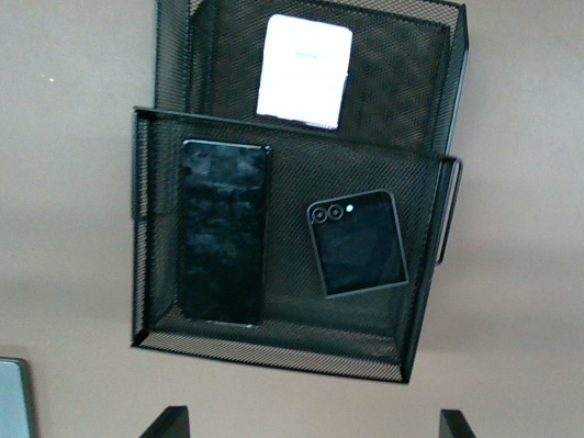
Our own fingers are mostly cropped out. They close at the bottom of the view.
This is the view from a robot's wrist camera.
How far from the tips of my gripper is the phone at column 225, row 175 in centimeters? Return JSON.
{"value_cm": 24.7}
